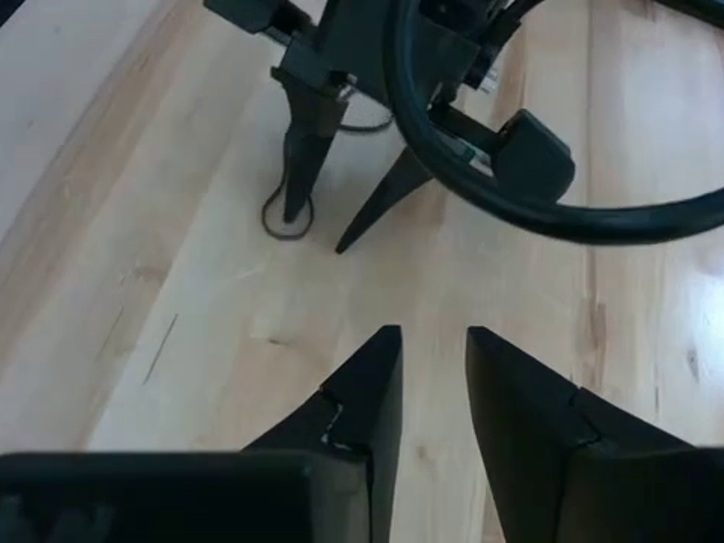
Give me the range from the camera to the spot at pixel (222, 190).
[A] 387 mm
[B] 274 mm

[B]

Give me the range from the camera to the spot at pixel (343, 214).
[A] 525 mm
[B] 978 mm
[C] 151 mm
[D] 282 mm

[D]

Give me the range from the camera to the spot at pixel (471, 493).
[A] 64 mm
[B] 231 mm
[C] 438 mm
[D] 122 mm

[B]

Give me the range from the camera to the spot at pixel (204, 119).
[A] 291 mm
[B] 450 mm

[A]

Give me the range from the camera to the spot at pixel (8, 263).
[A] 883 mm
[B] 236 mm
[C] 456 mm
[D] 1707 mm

[B]

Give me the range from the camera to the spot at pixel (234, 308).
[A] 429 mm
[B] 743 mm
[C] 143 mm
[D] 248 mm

[D]

